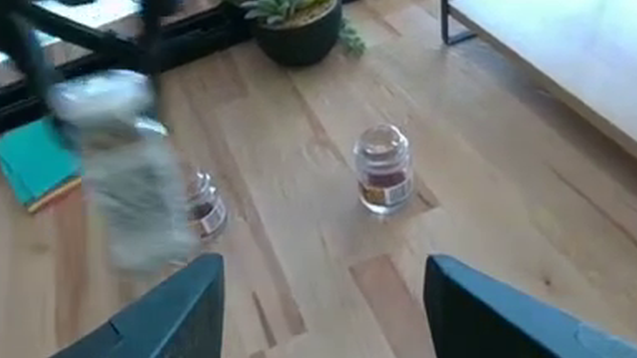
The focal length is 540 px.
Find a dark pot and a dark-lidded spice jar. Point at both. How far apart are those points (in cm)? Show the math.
Dark pot: pixel (297, 47), depth ≈ 55.1 cm
Dark-lidded spice jar: pixel (384, 148), depth ≈ 38.0 cm
Gap across the image ≈ 12.7 cm
Depth gap = 55.1 - 38.0 = 17.1 cm
Total distance = sqrt(gap across the image^2 + depth gap^2) = sqrt(12.7^2 + 17.1^2) = 21.3 cm
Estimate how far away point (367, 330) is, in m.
0.350
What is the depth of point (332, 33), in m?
0.558
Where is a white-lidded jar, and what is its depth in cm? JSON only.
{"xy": [98, 101], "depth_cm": 27.5}
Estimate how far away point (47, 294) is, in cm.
43.5
